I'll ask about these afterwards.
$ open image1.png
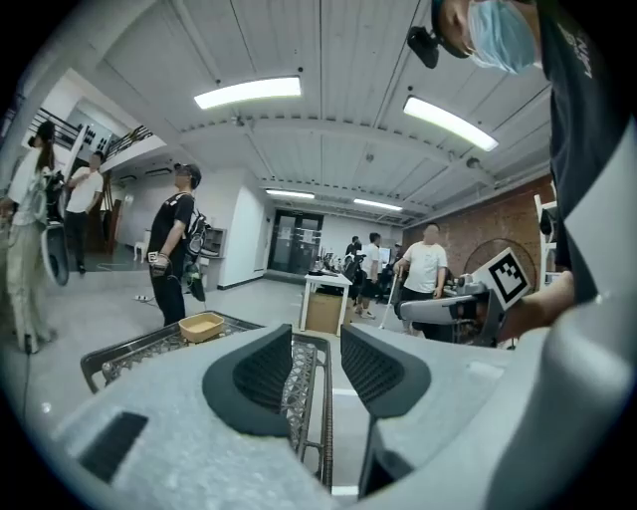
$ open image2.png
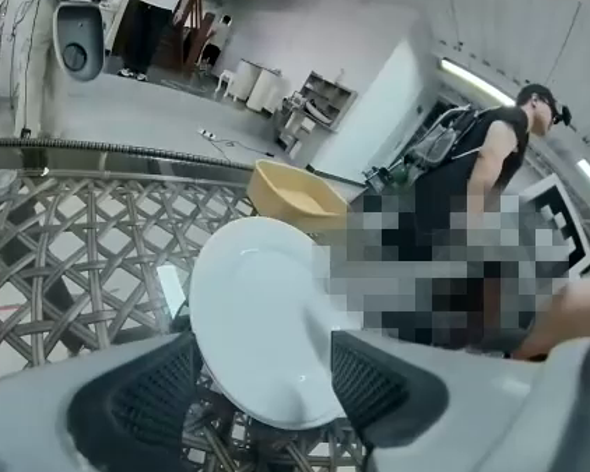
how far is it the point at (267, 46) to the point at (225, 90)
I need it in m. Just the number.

1.37

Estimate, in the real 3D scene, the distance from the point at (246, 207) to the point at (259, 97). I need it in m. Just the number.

3.80

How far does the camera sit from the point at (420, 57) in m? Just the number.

2.53

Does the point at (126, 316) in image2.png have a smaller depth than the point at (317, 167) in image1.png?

Yes.

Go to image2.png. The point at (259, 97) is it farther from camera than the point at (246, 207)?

Yes.

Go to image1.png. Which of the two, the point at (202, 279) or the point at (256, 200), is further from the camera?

point at (256, 200)

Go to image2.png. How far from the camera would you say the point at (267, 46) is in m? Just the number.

3.28

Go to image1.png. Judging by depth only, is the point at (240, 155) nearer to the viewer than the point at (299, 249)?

Yes.

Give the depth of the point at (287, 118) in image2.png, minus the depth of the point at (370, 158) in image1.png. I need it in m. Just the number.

0.62

